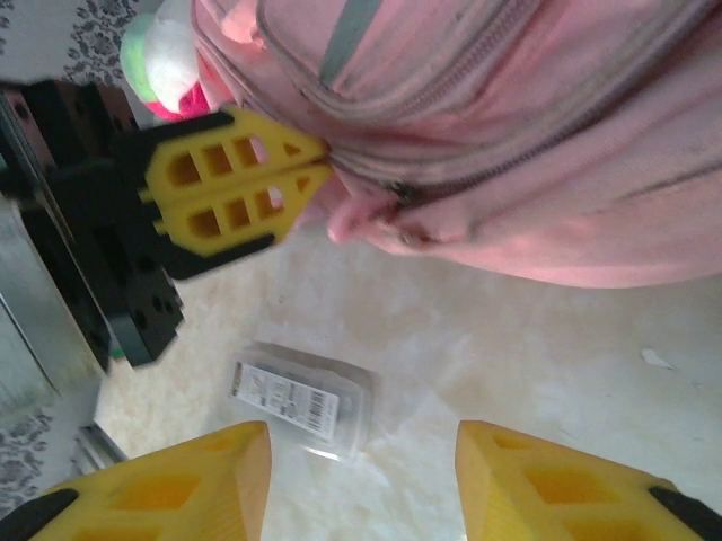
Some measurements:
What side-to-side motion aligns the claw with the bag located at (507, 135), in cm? Right 4.0cm
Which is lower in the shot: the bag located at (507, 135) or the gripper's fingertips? The gripper's fingertips
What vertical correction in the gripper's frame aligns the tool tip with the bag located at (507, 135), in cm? Up 5.4cm
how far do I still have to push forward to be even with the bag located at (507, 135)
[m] About 0.058m
